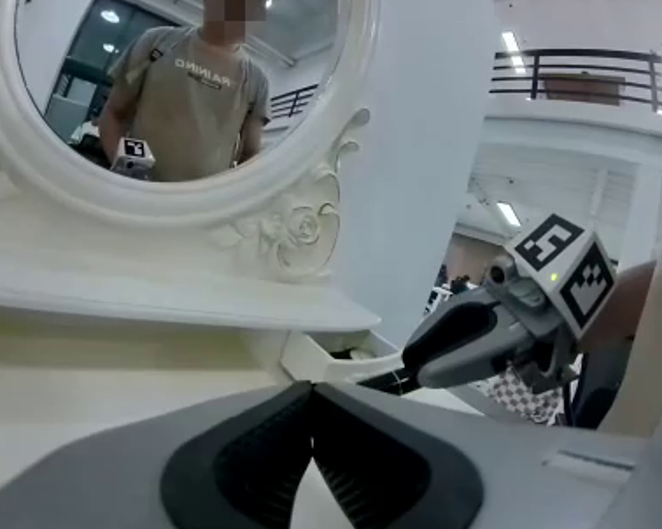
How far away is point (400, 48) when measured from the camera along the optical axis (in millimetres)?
440

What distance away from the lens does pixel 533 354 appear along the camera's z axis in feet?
0.68

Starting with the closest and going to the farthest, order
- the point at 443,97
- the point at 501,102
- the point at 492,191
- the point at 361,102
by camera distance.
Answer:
the point at 361,102 < the point at 443,97 < the point at 501,102 < the point at 492,191

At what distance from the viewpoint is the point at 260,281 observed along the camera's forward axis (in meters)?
0.40

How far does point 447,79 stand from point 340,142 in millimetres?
448

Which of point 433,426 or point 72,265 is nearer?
point 433,426

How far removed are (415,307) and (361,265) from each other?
1.220ft

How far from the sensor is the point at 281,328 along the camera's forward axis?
287mm

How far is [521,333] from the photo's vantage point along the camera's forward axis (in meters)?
0.20

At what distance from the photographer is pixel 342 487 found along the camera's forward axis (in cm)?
8.7

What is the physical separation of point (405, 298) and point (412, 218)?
0.25 metres

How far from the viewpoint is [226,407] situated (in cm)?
8.0

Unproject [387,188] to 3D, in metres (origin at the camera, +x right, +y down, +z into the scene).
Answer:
(0.123, -0.162, 0.547)

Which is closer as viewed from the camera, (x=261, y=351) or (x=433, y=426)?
(x=433, y=426)

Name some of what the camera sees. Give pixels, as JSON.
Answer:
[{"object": "raised shelf", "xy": [53, 286]}, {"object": "ornate round mirror", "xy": [181, 4]}]

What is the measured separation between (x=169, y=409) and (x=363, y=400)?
0.700ft

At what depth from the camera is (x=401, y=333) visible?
2.754 feet

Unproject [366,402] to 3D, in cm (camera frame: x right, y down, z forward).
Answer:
(1.4, 5.1, 9.3)
